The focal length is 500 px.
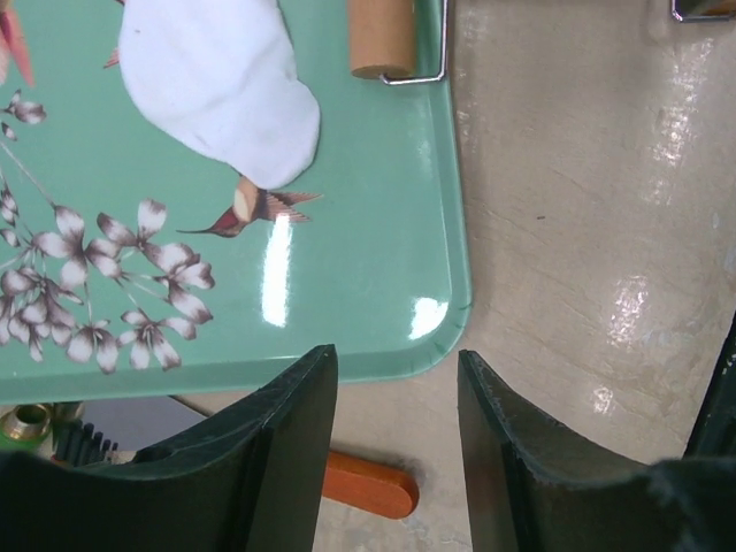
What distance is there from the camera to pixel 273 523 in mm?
87

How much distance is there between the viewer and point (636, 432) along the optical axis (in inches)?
9.83

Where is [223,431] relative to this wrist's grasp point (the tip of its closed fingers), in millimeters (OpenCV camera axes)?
(-33, 1, -61)

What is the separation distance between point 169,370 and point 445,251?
7.13 inches

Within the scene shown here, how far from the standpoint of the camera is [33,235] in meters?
0.314

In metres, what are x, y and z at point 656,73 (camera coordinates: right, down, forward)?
(0.135, -0.096, 0.218)

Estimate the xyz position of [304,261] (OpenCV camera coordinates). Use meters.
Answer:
(-0.034, -0.008, 0.275)

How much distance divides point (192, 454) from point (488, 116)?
0.703ft

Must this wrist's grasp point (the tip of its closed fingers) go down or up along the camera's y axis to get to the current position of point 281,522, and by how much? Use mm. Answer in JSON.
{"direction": "down", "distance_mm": 19}

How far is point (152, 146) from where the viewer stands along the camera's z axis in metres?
0.284

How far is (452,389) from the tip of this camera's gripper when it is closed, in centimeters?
13.4

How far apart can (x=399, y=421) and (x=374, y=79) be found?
184mm

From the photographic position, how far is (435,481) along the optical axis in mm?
283

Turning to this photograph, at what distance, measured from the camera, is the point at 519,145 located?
239mm

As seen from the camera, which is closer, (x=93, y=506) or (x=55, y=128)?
(x=93, y=506)

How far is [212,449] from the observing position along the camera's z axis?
3.05 inches

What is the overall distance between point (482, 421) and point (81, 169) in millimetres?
291

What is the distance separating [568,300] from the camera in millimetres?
246

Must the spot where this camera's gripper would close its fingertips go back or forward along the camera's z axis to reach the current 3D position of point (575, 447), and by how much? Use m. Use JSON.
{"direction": "back", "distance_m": 0.074}

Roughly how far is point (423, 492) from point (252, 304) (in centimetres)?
14.8

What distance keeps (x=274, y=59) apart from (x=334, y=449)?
0.218m

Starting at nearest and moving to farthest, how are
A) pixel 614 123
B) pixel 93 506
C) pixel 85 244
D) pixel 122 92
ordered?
pixel 93 506 < pixel 614 123 < pixel 122 92 < pixel 85 244

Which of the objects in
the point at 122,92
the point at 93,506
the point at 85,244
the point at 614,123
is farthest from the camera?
the point at 85,244

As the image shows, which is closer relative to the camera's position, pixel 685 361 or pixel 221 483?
pixel 221 483

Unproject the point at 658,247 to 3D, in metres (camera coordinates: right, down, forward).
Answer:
(0.145, -0.014, 0.231)

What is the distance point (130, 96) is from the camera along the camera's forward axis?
281 mm

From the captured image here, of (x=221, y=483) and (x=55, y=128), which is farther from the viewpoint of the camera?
(x=55, y=128)
